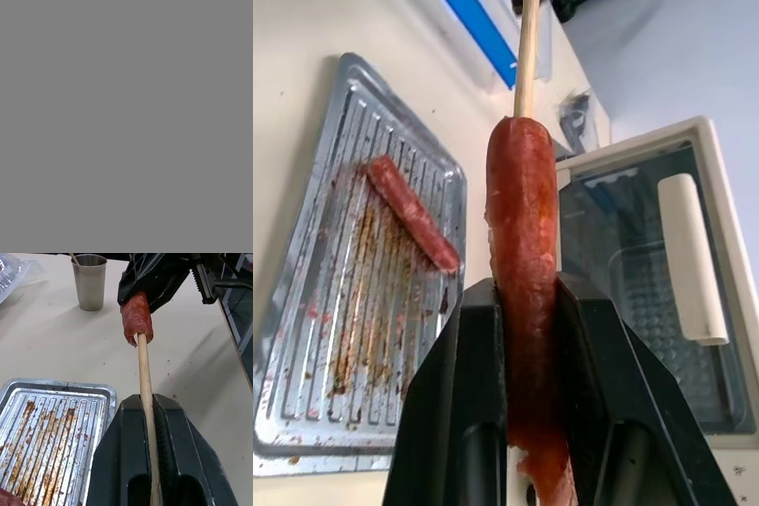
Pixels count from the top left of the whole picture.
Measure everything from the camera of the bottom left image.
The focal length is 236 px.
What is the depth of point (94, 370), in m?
0.326
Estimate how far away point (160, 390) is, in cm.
30.9
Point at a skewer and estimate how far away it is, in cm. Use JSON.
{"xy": [144, 380], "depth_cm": 10.2}
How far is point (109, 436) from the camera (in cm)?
7.0
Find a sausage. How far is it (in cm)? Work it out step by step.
Location: (137, 316)
Edges: (122, 321), (150, 317)
Apparent size = sqrt((150 - 122)^2 + (321 - 317)^2) = 28 px
Physical size: about 1.8 cm
Depth = focal length * physical size / apparent size = 236 * 1.8 / 28 = 15.2 cm
